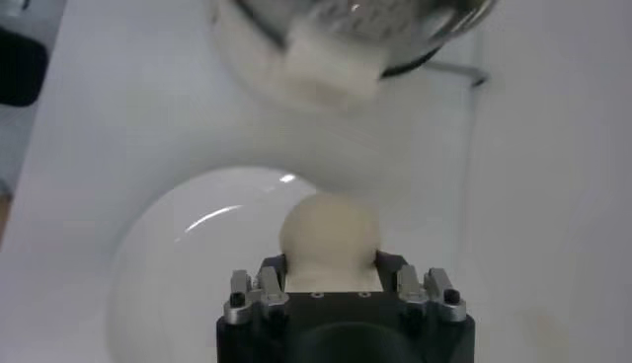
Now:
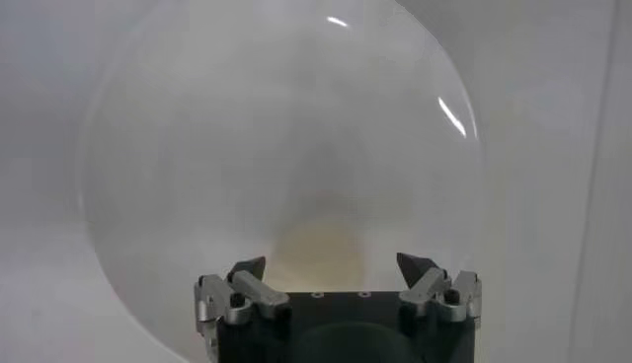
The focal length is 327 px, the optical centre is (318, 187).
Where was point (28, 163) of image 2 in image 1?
[70, 286]
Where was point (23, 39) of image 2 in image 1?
[78, 211]
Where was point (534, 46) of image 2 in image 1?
[409, 195]
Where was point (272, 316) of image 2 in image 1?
on the gripper
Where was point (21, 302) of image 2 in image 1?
out of view
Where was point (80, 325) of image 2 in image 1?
out of view
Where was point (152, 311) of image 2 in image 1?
out of view
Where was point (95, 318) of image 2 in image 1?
out of view
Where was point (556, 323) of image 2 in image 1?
out of view
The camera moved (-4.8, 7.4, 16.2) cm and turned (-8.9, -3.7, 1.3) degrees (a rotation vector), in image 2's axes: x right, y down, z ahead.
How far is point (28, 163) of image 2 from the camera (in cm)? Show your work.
Same point in image 1: (70, 286)
Lens distortion: small
Without the rotation = (70, 286) rotated by (8.9, 3.7, -1.3) degrees = (111, 234)
Disparity in x = 111 - 28 = 83 px
Pixels from centre = 111 - 318 = -207 px
Depth = (focal length * move right - pixels from centre * move ahead) / disparity = (327 * (-4.8) - (-207) * 16.2) / 83 = (-1569.6 - (-3353.4)) / 83 = 1783.8 / 83 = 21.5 cm
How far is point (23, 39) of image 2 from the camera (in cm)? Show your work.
Same point in image 1: (78, 211)
Lens distortion: small
Without the rotation = (78, 211) rotated by (8.9, 3.7, -1.3) degrees = (109, 165)
Disparity in y = 165 - 39 = 126 px
Pixels from centre = 165 - 187 = -22 px
Depth = (focal length * move down - pixels from centre * move ahead) / disparity = (327 * 7.4 - (-22) * 16.2) / 126 = (2419.8 - (-356.4)) / 126 = 2776.2 / 126 = 22.0 cm
